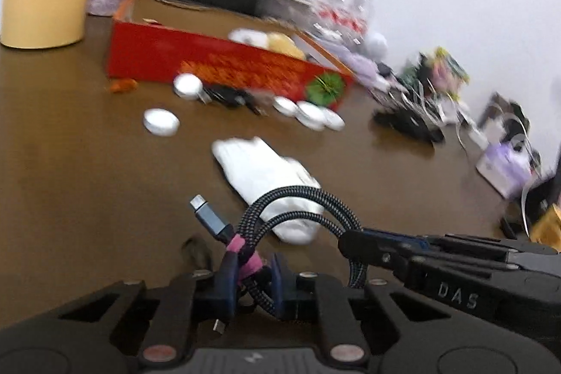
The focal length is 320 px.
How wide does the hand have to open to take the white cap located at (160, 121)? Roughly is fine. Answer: 0.03 m
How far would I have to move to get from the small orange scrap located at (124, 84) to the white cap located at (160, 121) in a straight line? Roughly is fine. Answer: 0.08 m
